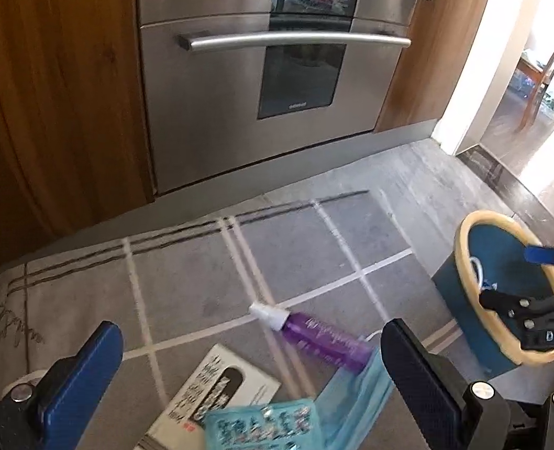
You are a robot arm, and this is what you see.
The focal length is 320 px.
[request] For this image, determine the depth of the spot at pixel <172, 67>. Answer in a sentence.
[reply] The depth of the spot at pixel <172, 67> is 39.9 centimetres.
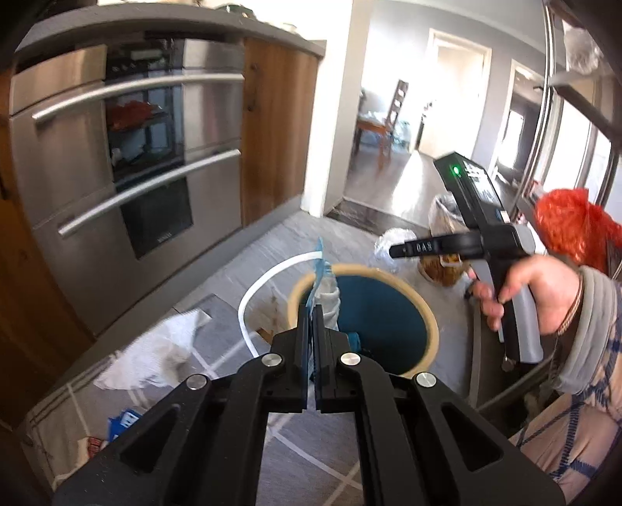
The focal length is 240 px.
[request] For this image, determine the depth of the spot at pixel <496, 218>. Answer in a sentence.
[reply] The depth of the spot at pixel <496, 218> is 16.6 centimetres.
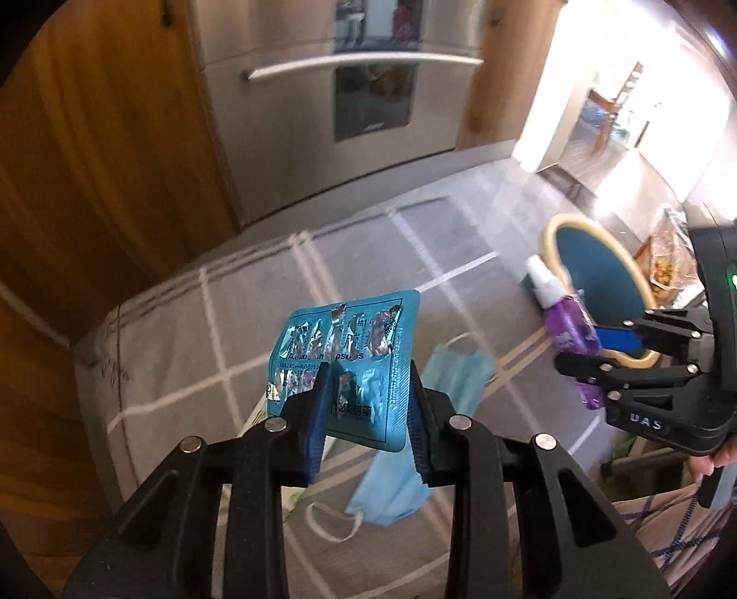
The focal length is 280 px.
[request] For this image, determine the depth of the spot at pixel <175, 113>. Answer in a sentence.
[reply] The depth of the spot at pixel <175, 113> is 25.2 centimetres.
